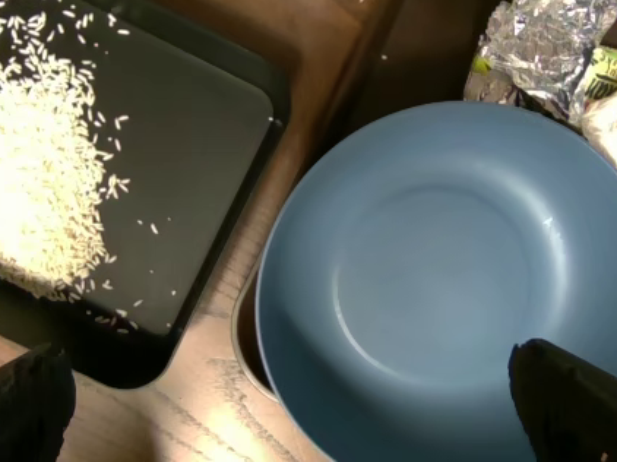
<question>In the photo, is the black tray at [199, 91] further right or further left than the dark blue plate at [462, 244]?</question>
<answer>left</answer>
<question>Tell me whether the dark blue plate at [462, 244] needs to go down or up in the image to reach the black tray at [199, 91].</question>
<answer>up</answer>
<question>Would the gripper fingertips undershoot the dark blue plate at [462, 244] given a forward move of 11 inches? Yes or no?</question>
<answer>no</answer>
